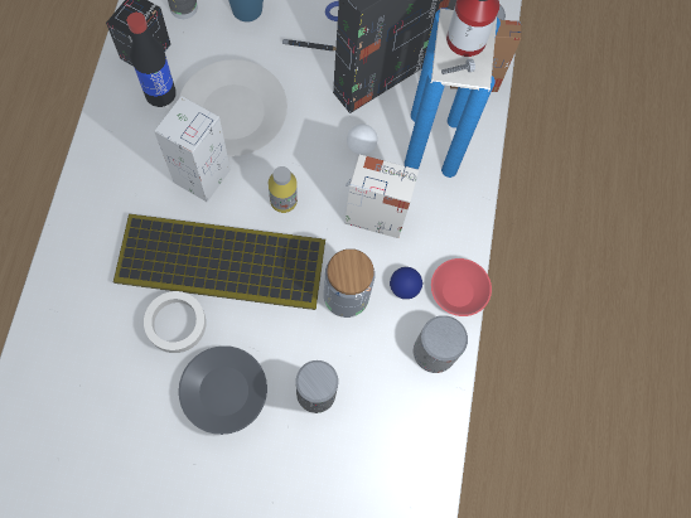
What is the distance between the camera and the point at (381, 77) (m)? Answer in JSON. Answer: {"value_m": 1.45}
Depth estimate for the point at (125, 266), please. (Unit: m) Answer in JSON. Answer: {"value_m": 1.36}
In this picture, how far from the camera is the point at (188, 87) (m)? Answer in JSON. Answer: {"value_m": 1.48}
